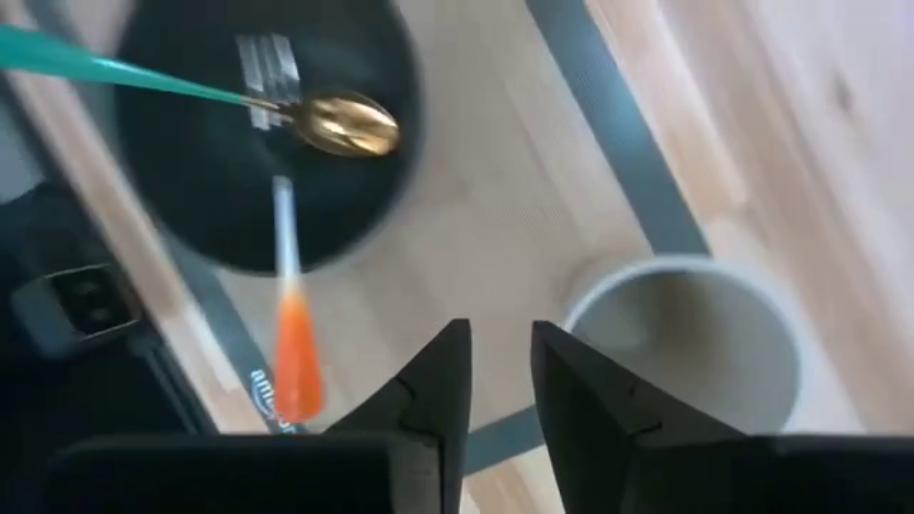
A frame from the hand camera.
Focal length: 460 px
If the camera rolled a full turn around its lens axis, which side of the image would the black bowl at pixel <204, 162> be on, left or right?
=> left
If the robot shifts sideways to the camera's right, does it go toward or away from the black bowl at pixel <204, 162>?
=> away from
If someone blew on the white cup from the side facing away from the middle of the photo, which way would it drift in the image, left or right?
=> left
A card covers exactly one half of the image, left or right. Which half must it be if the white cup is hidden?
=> right
